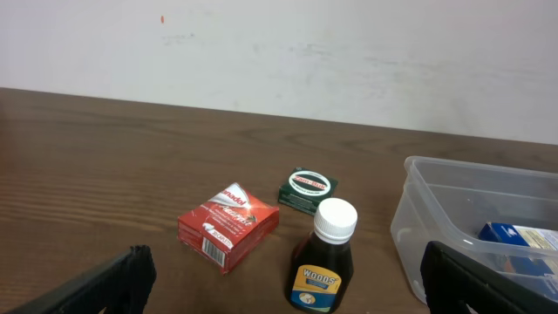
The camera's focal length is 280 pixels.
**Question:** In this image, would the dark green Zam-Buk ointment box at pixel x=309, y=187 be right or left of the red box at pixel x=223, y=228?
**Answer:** Right

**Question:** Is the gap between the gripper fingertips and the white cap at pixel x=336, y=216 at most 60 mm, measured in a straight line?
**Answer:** No

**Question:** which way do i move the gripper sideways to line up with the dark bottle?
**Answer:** Right

